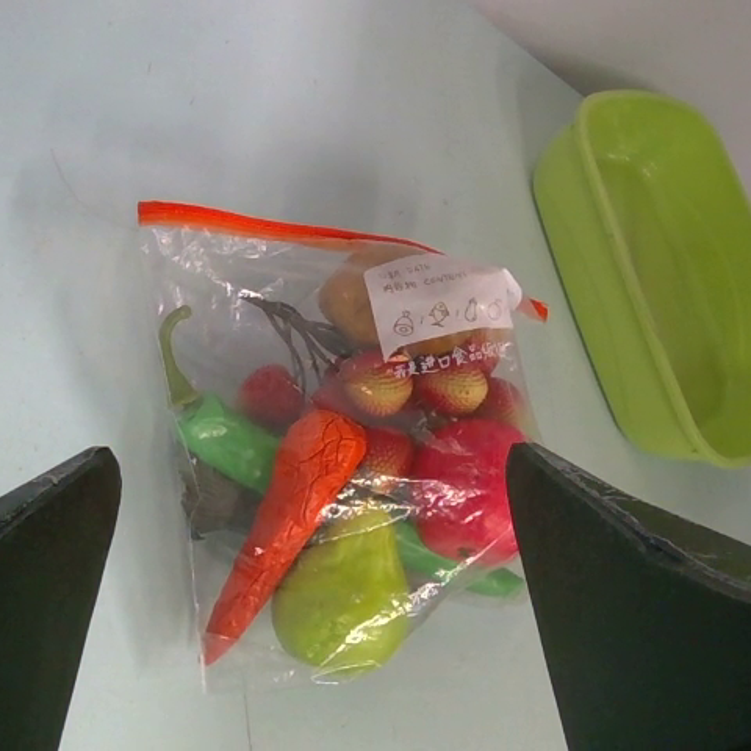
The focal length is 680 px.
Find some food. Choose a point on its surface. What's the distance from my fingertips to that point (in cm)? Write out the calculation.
Where the fingertips would meet: pixel (310, 462), depth: about 14.9 cm
Food: pixel (324, 446), depth: about 32.3 cm
Forward = object depth - fingertip depth = 32.3 - 14.9 = 17.4 cm
Right of the fingertips: about 0.5 cm
Down from the fingertips: about 1.5 cm
Straight-line distance = sqrt(forward^2 + right^2 + down^2) = sqrt(17.4^2 + 0.5^2 + 1.5^2) = 17.5 cm
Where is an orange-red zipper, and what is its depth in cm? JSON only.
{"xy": [158, 212], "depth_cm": 34.2}
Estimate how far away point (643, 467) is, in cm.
62.4
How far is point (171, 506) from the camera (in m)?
0.37
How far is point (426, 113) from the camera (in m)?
0.58
